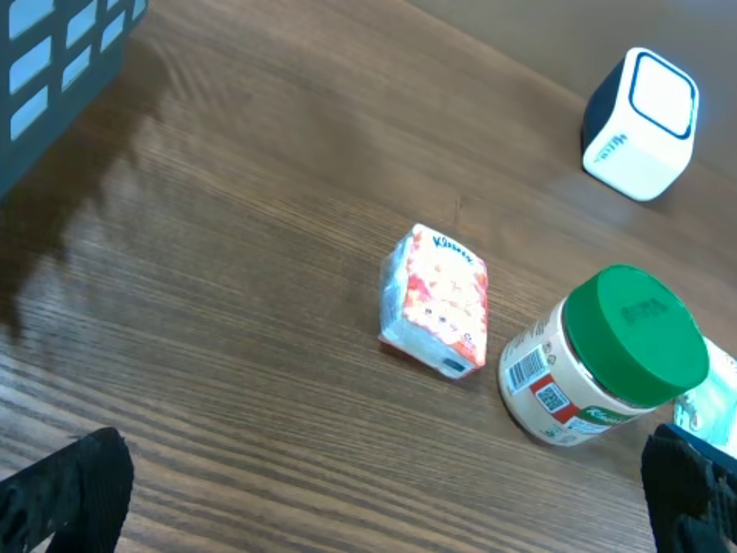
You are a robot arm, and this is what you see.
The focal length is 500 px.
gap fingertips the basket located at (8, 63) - 7 inches
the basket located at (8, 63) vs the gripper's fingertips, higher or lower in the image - higher
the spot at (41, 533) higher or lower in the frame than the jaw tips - lower
